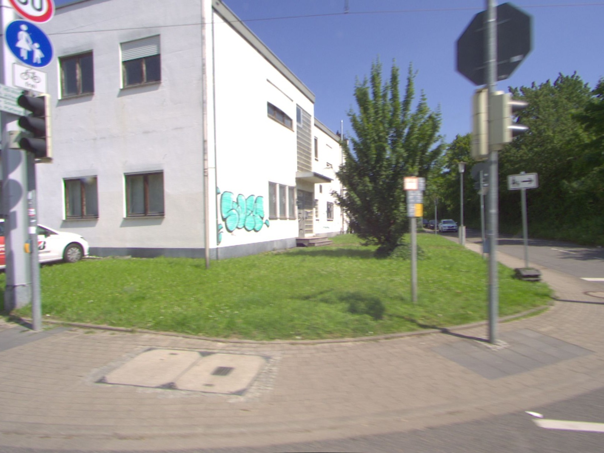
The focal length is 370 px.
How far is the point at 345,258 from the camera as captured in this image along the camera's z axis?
11.3 metres

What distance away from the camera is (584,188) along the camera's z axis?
25.4 m

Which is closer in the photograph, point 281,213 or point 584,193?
point 281,213

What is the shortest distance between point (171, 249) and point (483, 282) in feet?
30.6

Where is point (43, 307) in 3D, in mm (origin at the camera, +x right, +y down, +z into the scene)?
(-3889, 1177, 5724)

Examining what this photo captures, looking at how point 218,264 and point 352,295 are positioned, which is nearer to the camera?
point 352,295

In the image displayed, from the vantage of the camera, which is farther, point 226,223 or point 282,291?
point 226,223

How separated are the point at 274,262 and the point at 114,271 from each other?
3.95 metres

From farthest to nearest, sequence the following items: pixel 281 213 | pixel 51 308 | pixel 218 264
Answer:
pixel 281 213 > pixel 218 264 > pixel 51 308

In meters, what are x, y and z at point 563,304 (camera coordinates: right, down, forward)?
(4.71, 1.36, 6.47)

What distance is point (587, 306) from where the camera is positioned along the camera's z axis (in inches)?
255

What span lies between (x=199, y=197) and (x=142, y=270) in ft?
12.2

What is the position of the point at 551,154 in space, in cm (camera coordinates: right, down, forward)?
(1970, -550, 2859)

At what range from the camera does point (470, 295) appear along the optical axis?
6.52m

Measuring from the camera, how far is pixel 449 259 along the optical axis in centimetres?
1202

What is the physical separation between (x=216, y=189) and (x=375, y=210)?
509cm

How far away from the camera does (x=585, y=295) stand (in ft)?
24.1

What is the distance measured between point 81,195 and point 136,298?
1007cm

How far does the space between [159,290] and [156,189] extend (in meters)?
7.05

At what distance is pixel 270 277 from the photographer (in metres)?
8.15

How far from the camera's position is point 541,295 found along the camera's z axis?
21.9ft

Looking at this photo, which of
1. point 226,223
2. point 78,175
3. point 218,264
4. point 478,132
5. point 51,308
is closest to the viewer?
point 478,132

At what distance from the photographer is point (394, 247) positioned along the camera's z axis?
11.5 meters
